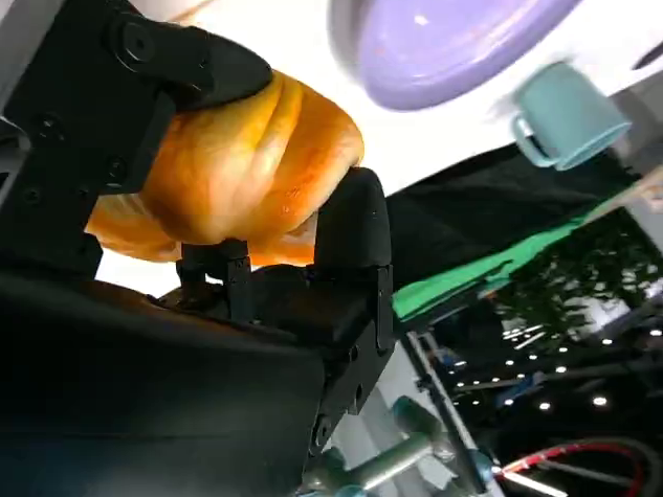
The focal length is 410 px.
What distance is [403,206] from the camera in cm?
95.5

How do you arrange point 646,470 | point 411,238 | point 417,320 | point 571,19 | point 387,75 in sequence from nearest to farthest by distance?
point 387,75 < point 571,19 < point 411,238 < point 417,320 < point 646,470

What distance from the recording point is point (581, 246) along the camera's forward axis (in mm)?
3885

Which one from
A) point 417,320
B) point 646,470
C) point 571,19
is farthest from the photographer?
point 646,470

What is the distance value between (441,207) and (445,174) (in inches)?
3.86

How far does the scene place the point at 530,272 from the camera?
3.94 meters

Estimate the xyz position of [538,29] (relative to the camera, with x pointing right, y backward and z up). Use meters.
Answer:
(0.159, -0.312, 0.168)

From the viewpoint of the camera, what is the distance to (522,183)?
990 mm

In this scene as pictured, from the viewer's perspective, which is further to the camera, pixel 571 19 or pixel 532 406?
pixel 532 406

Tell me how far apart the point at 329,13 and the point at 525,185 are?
2.934 feet

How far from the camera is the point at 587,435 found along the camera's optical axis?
3775 millimetres

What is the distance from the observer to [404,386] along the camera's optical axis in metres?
1.67

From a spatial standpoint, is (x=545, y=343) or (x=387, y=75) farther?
(x=545, y=343)

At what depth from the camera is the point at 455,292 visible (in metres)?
1.24

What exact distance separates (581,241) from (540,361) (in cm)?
125.1

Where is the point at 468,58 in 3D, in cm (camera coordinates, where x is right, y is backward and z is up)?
(10.6, -31.8, 14.8)

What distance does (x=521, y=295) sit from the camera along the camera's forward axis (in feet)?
12.66

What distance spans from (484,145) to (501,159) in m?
0.51

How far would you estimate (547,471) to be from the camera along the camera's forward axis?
3.66 m

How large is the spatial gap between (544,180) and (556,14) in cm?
77.1

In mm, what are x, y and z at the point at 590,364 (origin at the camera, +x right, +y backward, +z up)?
(2541, -3981, -1145)

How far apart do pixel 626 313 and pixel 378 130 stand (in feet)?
14.43

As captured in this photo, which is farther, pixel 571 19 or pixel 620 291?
pixel 620 291
